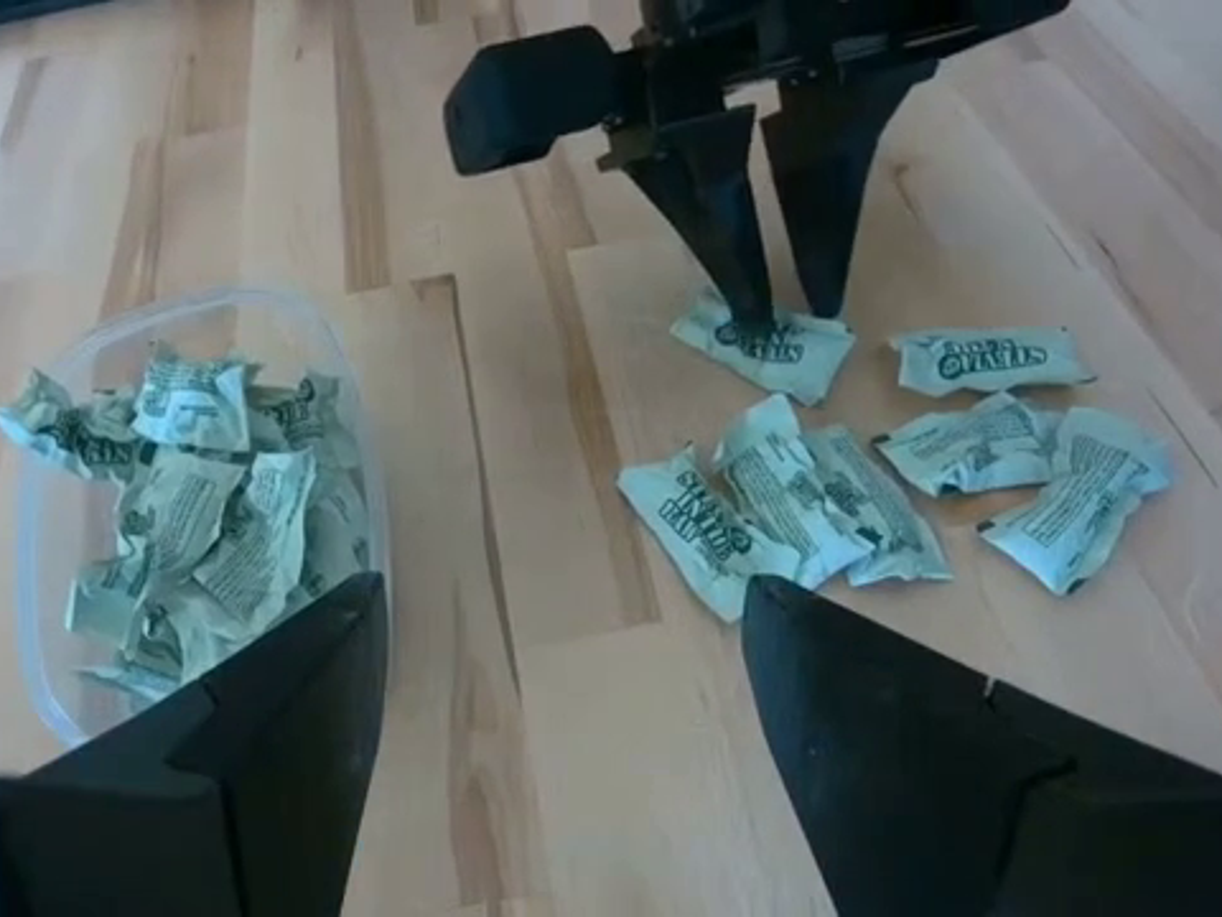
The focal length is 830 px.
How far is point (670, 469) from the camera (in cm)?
25.1
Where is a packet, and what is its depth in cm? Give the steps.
Location: (953, 357)
Endpoints: (901, 365), (1076, 350)
Apparent size = √((1076 − 901)² + (365 − 350)²) = 176 px
Physical size ≈ 5.6 cm
Distance from the camera = focal length × physical size / apparent size = 830 × 5.6 / 176 = 26.4 cm
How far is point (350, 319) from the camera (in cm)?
31.1
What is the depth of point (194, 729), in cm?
6.5
